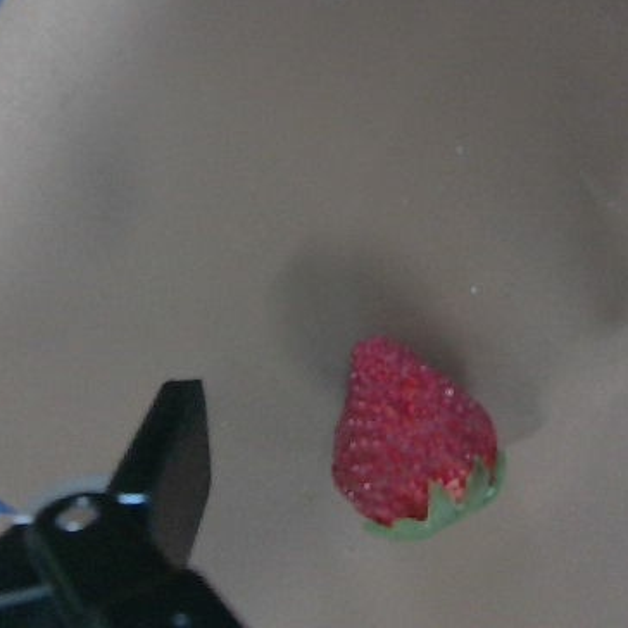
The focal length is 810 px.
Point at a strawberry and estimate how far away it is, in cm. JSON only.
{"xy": [418, 463], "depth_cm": 14.2}
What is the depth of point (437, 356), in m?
0.162
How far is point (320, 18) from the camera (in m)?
0.136
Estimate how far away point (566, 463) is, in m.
0.169
